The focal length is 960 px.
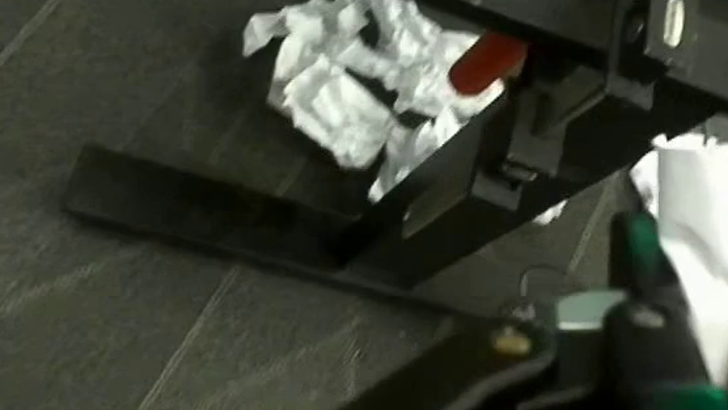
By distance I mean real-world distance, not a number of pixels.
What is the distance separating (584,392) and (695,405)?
22 mm

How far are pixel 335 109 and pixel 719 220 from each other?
3.045 feet

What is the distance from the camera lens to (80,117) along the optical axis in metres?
1.029

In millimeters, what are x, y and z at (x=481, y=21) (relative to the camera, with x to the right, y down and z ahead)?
(43, -67, 344)

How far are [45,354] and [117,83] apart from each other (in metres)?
0.282

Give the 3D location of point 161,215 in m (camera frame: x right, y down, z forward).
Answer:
(-0.193, 0.009, 0.981)

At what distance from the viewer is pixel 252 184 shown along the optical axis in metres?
1.061

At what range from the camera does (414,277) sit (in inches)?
38.71

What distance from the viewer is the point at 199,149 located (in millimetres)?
1055

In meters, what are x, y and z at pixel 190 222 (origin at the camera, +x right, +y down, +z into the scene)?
(-0.167, 0.015, 0.987)

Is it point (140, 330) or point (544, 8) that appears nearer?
point (544, 8)

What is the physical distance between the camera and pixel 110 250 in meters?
1.005

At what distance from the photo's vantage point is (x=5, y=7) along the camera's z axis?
40.85 inches

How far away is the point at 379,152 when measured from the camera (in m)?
1.089

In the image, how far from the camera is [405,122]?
1113mm

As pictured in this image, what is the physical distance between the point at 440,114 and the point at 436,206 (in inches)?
24.30

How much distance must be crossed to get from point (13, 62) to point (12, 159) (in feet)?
0.335

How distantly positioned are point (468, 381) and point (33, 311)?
921 mm

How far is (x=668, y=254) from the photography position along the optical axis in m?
0.145
